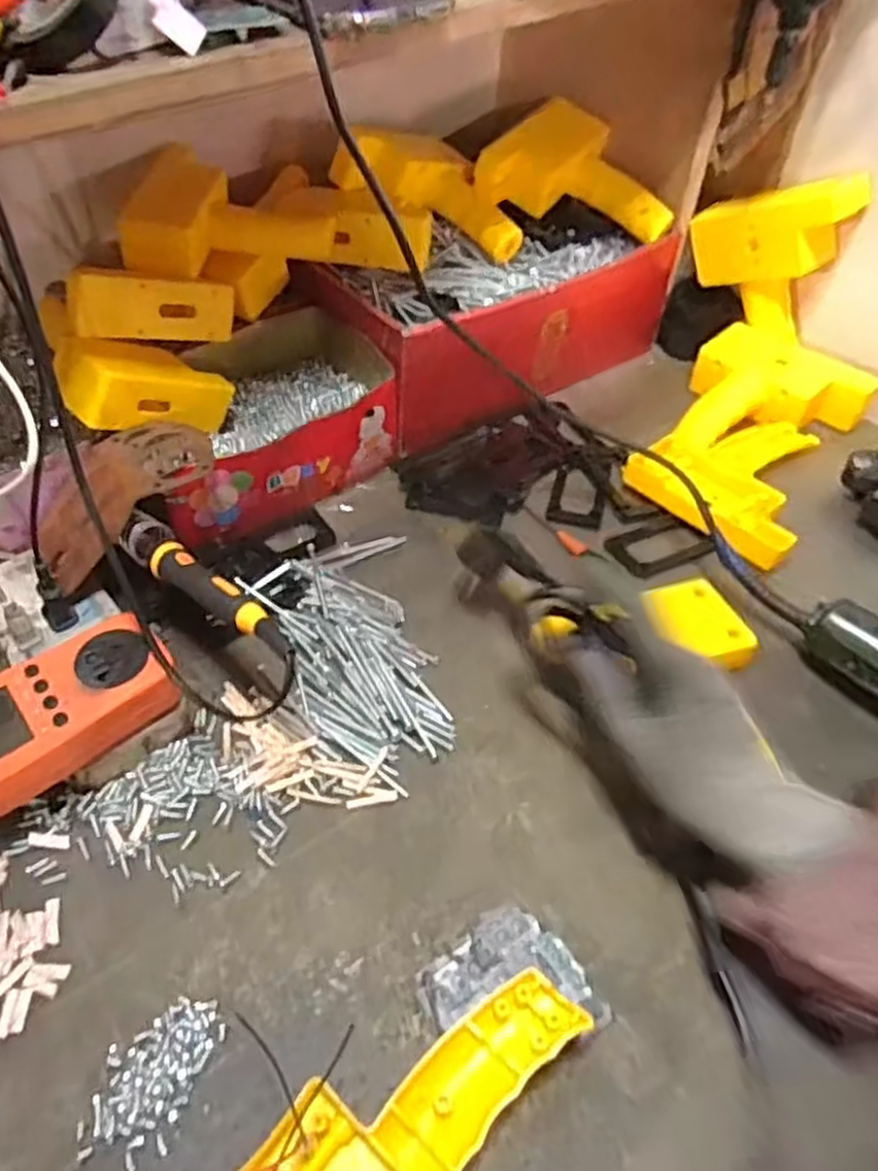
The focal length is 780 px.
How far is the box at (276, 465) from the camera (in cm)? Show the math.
Edges: (282, 314), (282, 520)
True size ~ 16.7 cm
Apparent size = 520 - 314 = 206 px
Distance from the camera = focal length * true size / apparent size = 780 * 16.7 / 206 = 63.2 cm
